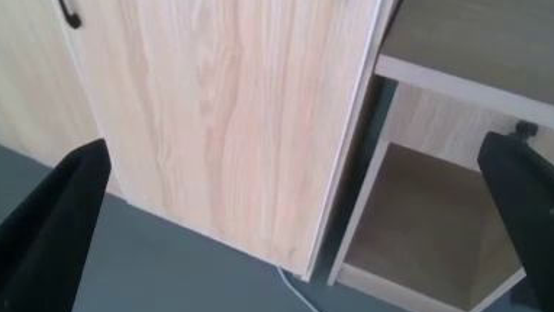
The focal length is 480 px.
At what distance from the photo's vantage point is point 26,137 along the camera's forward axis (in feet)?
3.303

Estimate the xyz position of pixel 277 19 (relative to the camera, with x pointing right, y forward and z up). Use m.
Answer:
(-0.001, 0.534, 0.149)

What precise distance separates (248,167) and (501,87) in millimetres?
391

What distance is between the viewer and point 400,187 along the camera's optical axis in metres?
1.098

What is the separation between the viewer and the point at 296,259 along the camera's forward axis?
0.951 metres

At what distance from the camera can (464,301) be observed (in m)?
0.954

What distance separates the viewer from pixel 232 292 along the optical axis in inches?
41.89

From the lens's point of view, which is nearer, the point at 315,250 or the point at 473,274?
the point at 315,250

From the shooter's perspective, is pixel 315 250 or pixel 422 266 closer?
pixel 315 250

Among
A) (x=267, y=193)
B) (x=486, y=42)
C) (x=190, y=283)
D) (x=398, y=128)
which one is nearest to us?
(x=486, y=42)

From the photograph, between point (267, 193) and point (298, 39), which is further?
point (267, 193)

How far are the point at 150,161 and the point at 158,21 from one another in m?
0.337

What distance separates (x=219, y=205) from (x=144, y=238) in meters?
0.332

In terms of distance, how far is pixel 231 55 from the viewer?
600 mm

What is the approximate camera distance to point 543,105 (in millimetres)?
495

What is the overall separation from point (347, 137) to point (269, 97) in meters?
0.118

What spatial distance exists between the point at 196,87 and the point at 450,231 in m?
0.663

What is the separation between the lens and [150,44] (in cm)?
63.6

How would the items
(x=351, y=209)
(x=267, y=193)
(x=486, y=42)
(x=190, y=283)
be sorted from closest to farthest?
(x=486, y=42), (x=267, y=193), (x=351, y=209), (x=190, y=283)

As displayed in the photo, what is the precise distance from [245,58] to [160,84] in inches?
6.45

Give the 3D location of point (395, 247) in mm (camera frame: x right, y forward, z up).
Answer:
(244, 1010, -194)

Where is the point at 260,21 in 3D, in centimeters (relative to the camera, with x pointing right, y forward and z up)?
(-2.1, 54.5, 15.1)

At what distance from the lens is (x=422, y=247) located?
3.331ft
